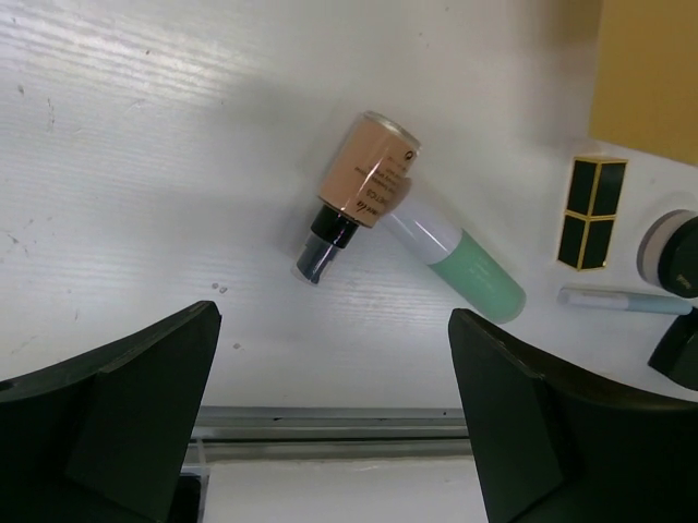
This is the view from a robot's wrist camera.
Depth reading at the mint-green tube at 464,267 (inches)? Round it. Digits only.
10

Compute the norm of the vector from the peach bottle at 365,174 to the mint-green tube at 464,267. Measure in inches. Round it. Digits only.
3

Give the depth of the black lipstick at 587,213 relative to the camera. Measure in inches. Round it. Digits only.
11

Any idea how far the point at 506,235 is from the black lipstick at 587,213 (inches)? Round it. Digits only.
2

